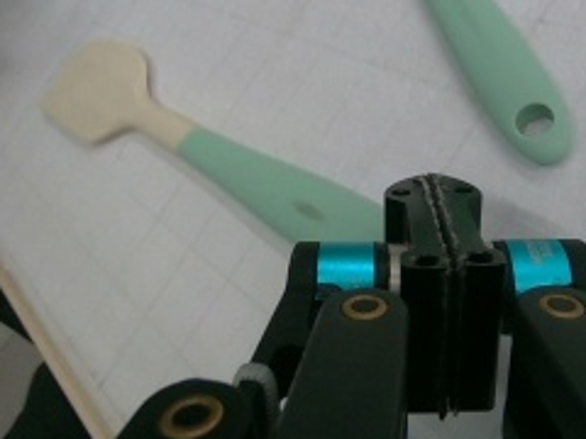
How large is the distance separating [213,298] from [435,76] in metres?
0.083

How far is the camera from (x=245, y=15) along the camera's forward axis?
0.617 feet

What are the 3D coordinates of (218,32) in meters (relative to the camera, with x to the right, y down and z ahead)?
(-0.026, -0.067, 0.194)

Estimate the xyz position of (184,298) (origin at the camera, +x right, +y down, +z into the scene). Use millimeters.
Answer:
(-30, 22, 155)

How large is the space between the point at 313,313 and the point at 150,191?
116mm

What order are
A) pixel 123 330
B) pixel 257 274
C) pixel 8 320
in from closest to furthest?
pixel 257 274
pixel 123 330
pixel 8 320

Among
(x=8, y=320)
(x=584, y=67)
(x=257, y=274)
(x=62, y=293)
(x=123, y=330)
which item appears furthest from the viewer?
(x=8, y=320)

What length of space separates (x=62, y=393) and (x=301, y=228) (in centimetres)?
21.7

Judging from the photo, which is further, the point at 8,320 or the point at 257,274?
the point at 8,320

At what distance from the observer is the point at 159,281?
0.537 feet

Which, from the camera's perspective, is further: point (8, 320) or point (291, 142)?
point (8, 320)

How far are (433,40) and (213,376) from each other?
104 mm

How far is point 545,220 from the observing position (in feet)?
0.334

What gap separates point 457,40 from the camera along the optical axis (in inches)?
5.10

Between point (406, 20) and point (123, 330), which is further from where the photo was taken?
point (123, 330)

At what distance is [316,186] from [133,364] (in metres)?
0.072

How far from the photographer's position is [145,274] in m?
0.169

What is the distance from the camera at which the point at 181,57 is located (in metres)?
0.201

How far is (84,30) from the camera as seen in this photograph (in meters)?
0.257

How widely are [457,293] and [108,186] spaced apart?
6.04 inches

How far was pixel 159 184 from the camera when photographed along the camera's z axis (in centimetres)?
18.1

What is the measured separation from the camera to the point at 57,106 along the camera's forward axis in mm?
242

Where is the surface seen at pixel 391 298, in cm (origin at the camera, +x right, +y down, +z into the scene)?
(1.3, 1.1, 7.0)
